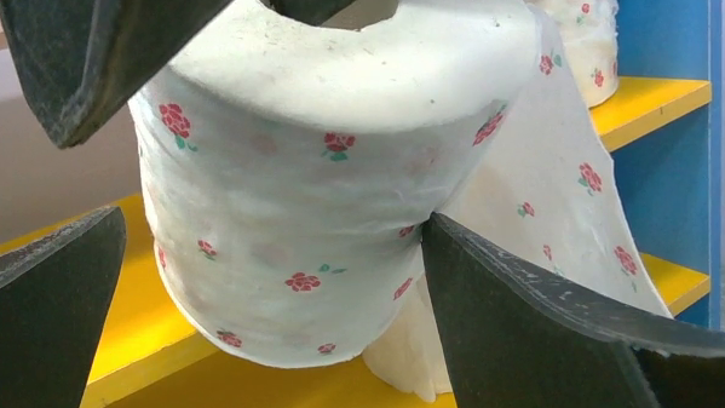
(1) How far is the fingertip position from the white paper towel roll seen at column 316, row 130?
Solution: Around 55 millimeters, I'd say.
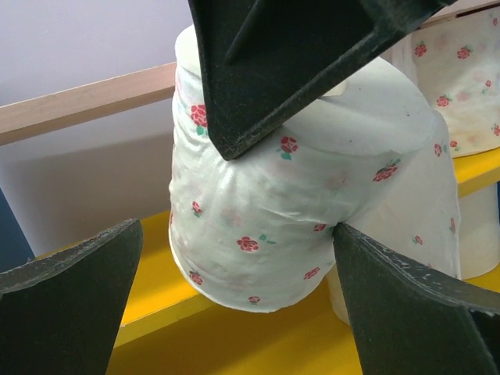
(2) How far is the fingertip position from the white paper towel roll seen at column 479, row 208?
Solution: Around 287 millimeters, I'd say.
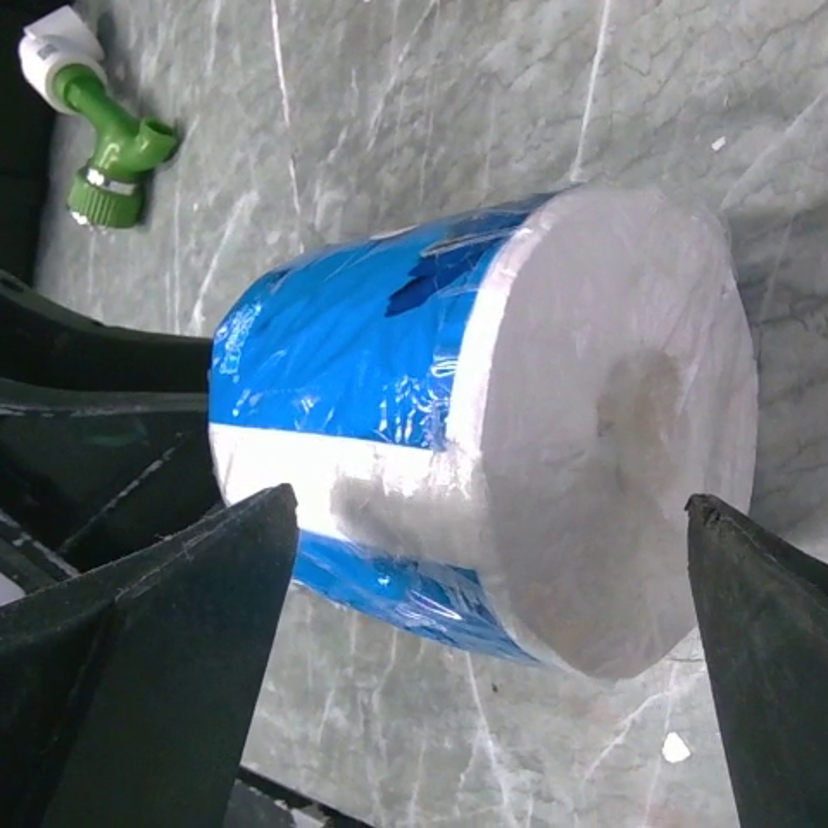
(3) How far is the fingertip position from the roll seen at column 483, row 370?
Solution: Around 34 millimeters, I'd say.
